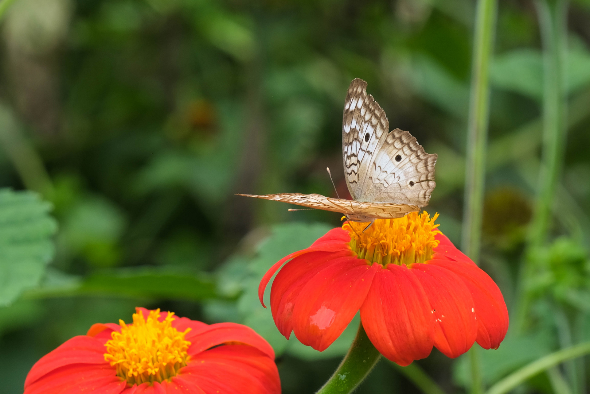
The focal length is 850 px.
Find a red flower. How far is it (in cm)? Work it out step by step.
Pixel: (387, 290)
Edges: (262, 279), (504, 304)
Apparent size = √((504 - 262)² + (304 - 279)²) = 243 px
Actual size ≈ 5.7 cm
Distance = focal length · actual size / apparent size = 850 · 5.7 / 243 = 19.9 cm
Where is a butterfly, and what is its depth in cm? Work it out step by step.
Pixel: (374, 166)
Edges: (359, 221), (383, 111)
Apparent size = √((383 - 359)² + (221 - 111)²) = 113 px
Actual size ≈ 3.2 cm
Distance = focal length · actual size / apparent size = 850 · 3.2 / 113 = 24.1 cm
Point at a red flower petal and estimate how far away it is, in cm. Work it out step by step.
Pixel: (398, 316)
Edges: (387, 265), (409, 363)
Apparent size = √((409 - 387)² + (363 - 265)²) = 100 px
Actual size ≈ 2.3 cm
Distance = focal length · actual size / apparent size = 850 · 2.3 / 100 = 19.5 cm
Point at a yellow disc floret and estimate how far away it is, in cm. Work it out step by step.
Pixel: (395, 239)
Edges: (350, 242), (439, 232)
Apparent size = √((439 - 350)² + (242 - 232)²) = 90 px
Actual size ≈ 2.3 cm
Distance = focal length · actual size / apparent size = 850 · 2.3 / 90 = 21.7 cm
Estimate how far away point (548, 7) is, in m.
0.321
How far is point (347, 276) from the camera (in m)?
0.202
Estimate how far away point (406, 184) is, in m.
0.232
